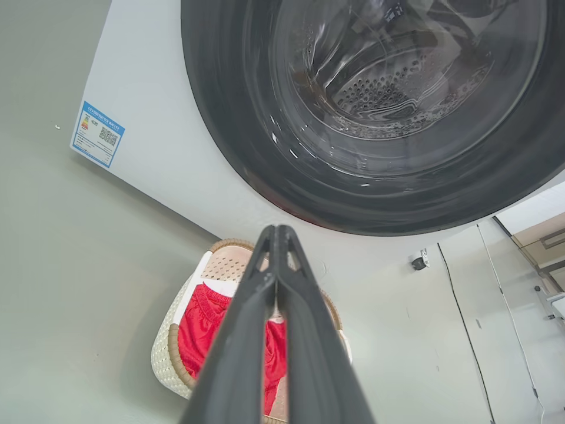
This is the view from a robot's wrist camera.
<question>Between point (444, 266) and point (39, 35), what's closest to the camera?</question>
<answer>point (39, 35)</answer>
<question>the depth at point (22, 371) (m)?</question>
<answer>0.329</answer>
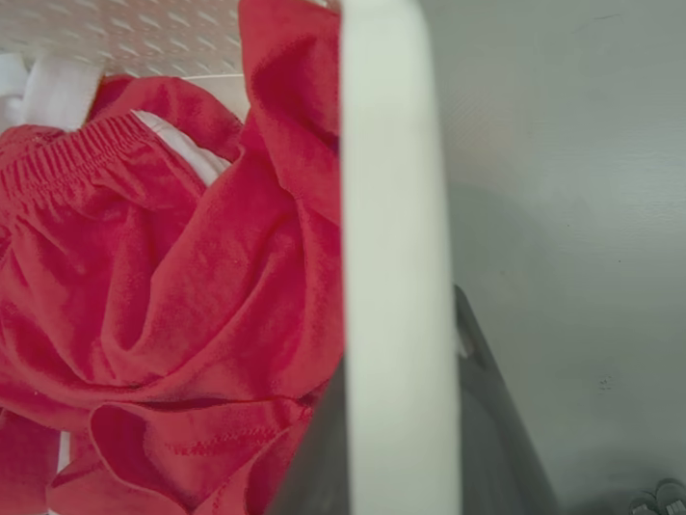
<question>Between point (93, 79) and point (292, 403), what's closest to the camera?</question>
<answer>point (292, 403)</answer>
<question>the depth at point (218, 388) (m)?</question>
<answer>0.165</answer>
